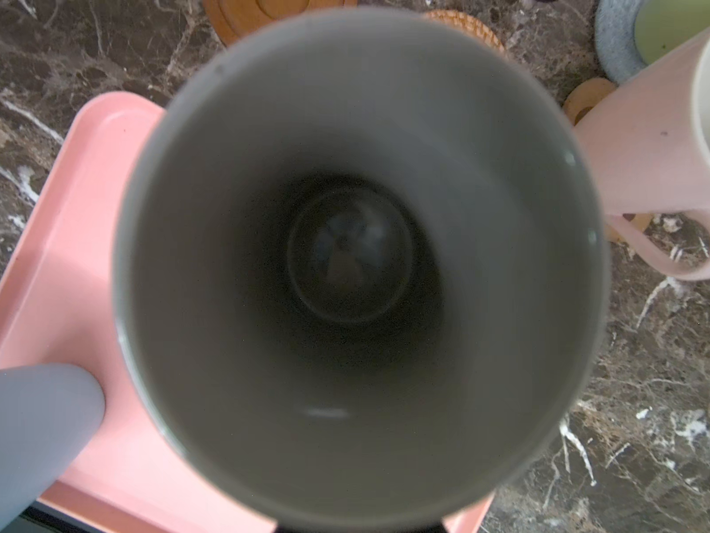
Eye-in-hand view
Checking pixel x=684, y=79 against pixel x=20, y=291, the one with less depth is pixel x=684, y=79.
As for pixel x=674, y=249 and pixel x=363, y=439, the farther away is pixel x=674, y=249.
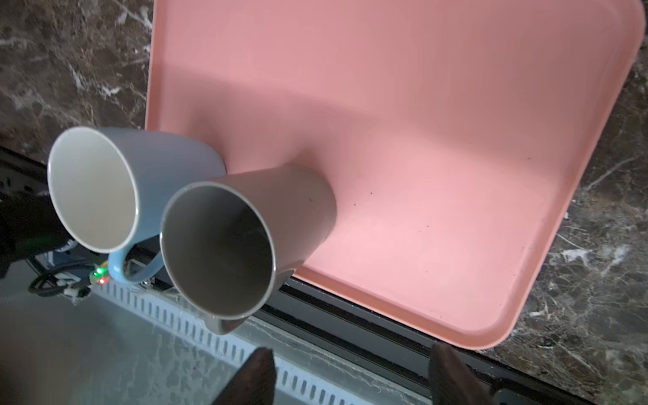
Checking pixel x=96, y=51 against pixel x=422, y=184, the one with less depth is pixel x=422, y=184.
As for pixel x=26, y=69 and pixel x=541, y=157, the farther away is pixel x=26, y=69.
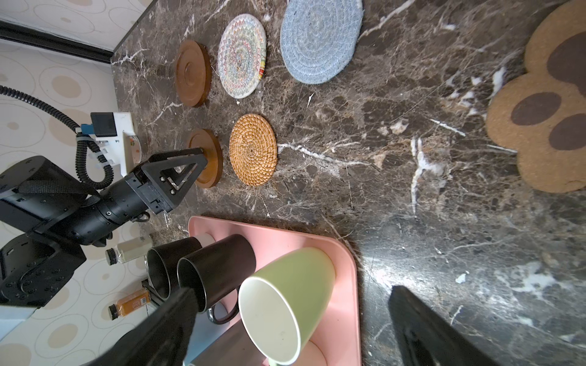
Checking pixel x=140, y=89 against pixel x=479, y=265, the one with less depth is pixel x=479, y=265.
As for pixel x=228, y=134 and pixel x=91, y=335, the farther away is pixel x=91, y=335.
